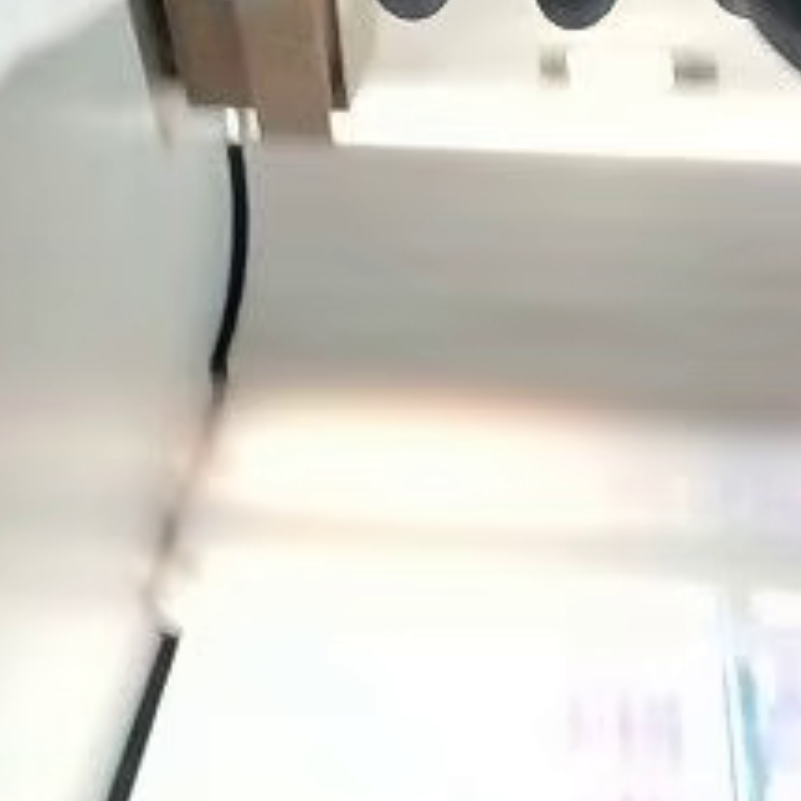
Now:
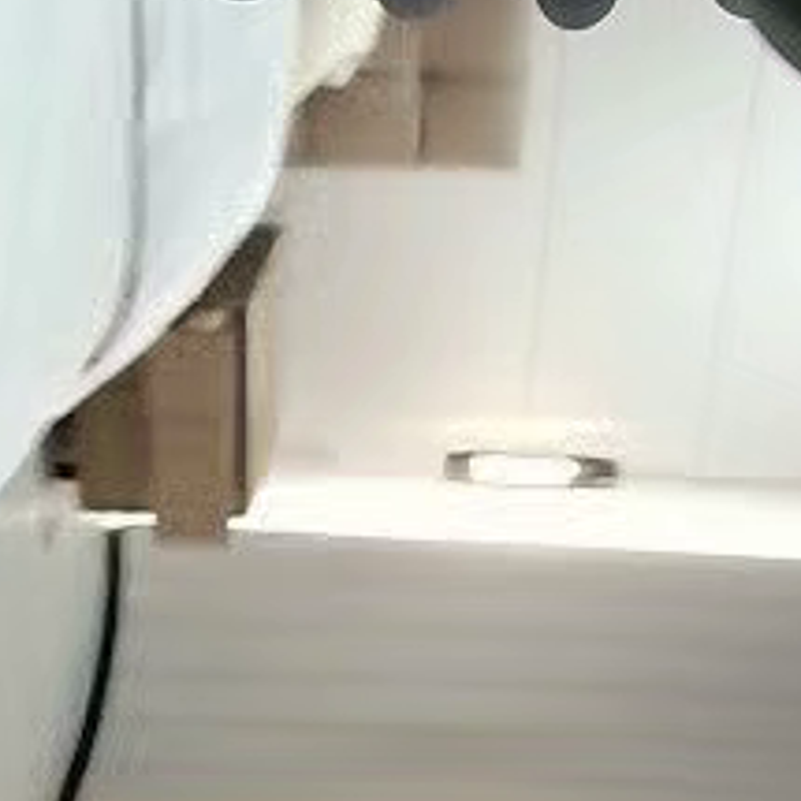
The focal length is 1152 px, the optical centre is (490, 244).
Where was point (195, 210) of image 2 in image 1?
out of view
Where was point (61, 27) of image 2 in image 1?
out of view
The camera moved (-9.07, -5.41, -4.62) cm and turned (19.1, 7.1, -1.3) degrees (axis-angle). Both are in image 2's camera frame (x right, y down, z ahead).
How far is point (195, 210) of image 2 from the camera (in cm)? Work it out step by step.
Same point in image 1: out of view, so can't triangulate
Depth by eye ≈ 109.7 cm
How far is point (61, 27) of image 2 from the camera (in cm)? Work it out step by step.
Same point in image 1: out of view, so can't triangulate
Depth by eye ≈ 74.5 cm
